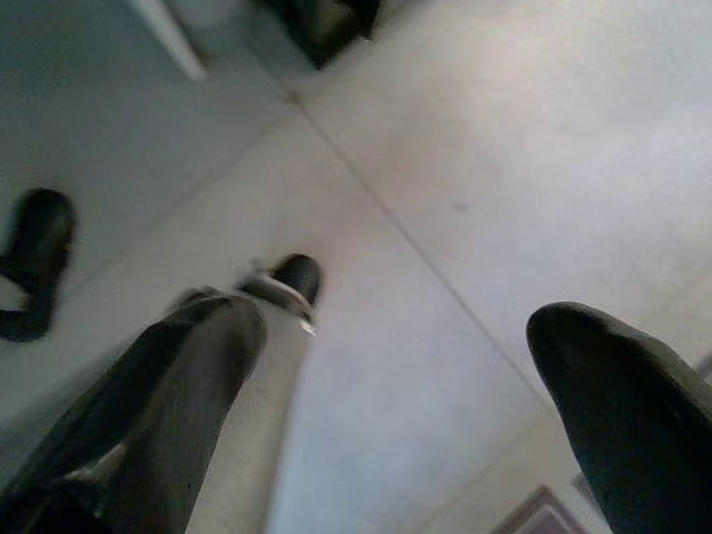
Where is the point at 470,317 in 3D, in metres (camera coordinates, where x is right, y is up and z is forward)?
(0.157, -0.078, 0.618)

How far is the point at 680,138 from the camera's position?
62.1cm

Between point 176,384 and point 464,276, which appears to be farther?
point 464,276

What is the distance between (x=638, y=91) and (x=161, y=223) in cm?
66.1

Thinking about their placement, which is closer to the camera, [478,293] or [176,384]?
[176,384]

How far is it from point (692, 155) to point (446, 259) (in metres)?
0.375

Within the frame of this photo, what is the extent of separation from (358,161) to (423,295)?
0.199 m

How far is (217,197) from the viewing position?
0.588 metres

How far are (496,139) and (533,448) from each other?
43.4 cm

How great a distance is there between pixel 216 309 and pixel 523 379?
623 mm

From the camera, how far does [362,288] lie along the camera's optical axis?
0.608 m

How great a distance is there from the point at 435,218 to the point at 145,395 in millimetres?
568

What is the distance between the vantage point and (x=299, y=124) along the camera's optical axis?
58.5cm

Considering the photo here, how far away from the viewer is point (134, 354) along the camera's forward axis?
6.9 cm

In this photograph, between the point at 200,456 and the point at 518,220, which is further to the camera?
the point at 518,220

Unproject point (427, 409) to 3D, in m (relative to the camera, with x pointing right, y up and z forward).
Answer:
(0.100, -0.206, 0.622)

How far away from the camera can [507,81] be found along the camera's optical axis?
596 millimetres

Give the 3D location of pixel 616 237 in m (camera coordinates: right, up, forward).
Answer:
(0.365, 0.032, 0.628)

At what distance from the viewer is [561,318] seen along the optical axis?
0.306 feet

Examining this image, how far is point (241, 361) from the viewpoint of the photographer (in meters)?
0.101

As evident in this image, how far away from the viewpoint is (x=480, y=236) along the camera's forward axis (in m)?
0.613
